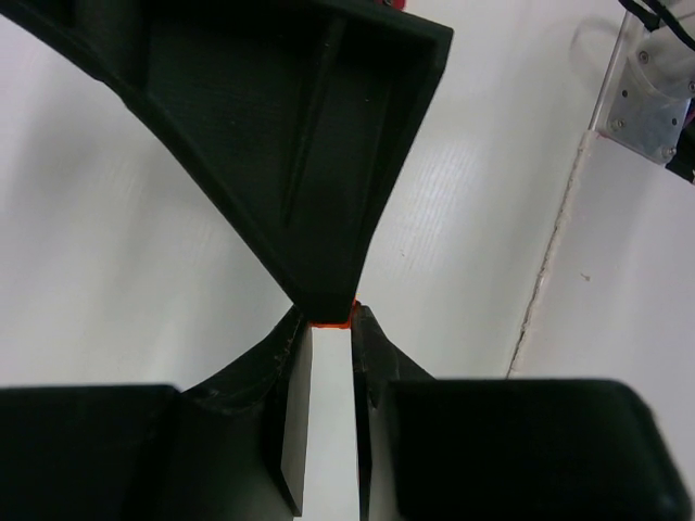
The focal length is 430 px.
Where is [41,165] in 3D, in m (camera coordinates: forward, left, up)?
(0.264, 0.194, 0.060)

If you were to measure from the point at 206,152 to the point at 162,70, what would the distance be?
0.017 m

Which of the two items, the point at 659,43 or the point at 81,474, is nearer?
the point at 81,474

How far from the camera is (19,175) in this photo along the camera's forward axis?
0.856ft

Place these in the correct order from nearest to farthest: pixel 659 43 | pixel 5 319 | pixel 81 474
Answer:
pixel 81 474, pixel 5 319, pixel 659 43

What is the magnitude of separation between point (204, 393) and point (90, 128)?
26.6cm

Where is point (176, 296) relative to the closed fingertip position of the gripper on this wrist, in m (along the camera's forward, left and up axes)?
(0.138, 0.112, -0.006)

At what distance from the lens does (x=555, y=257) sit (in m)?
0.359

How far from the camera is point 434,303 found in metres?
0.336

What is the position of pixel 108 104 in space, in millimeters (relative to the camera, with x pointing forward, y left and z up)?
(272, 157, 101)

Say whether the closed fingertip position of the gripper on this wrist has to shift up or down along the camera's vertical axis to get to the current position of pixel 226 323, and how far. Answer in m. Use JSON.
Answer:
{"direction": "down", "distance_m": 0.026}

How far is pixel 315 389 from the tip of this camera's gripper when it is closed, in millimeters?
184

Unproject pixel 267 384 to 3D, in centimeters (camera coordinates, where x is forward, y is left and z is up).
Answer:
(7.9, 1.6, -2.3)

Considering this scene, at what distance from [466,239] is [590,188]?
125 millimetres

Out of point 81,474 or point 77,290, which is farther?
point 77,290

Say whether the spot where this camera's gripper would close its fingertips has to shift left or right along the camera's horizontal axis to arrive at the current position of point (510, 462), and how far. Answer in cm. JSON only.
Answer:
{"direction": "right", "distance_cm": 1.8}

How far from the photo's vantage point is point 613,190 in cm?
37.1

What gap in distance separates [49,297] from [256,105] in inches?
10.00

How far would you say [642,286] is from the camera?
382mm

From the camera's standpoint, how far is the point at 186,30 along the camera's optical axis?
8.0 centimetres

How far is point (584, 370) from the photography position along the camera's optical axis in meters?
0.370

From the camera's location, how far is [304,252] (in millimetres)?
108

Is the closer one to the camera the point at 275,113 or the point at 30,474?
the point at 30,474

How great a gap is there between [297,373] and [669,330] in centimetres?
42.8

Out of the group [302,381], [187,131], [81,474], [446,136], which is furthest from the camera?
[446,136]

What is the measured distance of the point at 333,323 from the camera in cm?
12.0

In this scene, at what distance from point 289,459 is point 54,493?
63 millimetres
